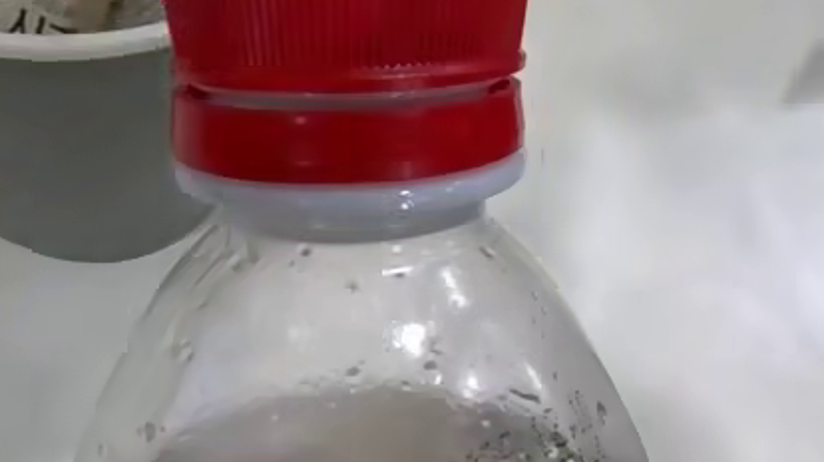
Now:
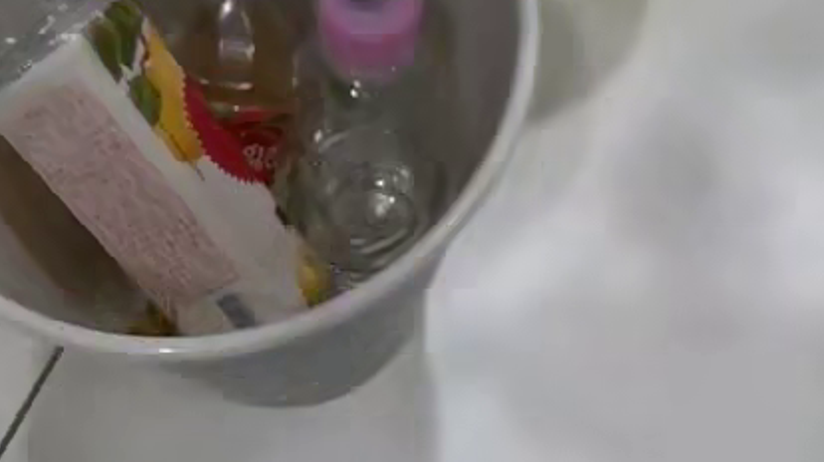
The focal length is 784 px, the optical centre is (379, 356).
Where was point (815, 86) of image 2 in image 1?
[638, 137]
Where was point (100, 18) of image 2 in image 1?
out of view
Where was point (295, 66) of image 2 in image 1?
out of view
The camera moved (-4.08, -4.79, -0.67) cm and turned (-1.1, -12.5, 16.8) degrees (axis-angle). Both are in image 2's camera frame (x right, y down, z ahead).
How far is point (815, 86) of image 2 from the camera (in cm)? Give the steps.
In image 1: (638, 137)
Lens distortion: small
Corrected for the turn = (638, 137) rotated by (1.1, 12.5, -16.8) degrees = (757, 1)
Shift in y = 1 - 86 = -85 px
Pixels from centre = 1 - 356 = -355 px
Depth = (focal length * move down - pixels from centre * move ahead) / shift = (784 * (-4.79) - (-355) * (-0.67)) / (-85) = (-3755.36 - 237.85) / (-85) = -3993.21 / (-85) = 47.0 cm
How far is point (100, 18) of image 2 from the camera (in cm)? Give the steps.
In image 1: out of view, so can't triangulate
Depth ≈ 23.9 cm
